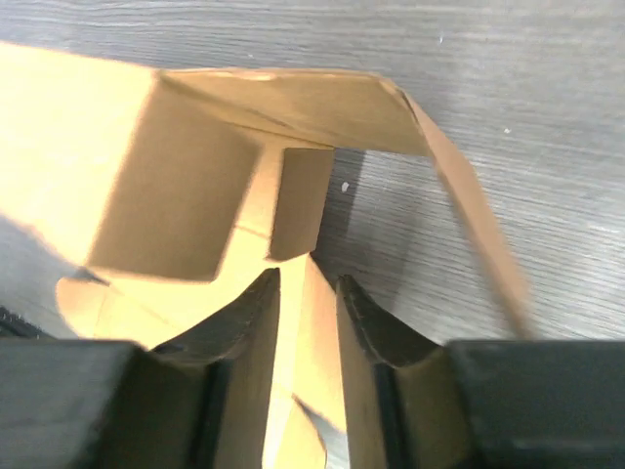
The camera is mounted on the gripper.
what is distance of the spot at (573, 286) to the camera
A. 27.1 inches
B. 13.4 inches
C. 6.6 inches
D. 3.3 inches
C

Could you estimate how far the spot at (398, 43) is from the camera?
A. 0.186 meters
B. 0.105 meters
A

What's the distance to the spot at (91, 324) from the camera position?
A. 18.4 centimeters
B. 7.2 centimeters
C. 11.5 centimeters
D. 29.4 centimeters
D

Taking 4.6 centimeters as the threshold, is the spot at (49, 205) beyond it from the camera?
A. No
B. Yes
B

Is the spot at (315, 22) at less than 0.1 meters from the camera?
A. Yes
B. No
B

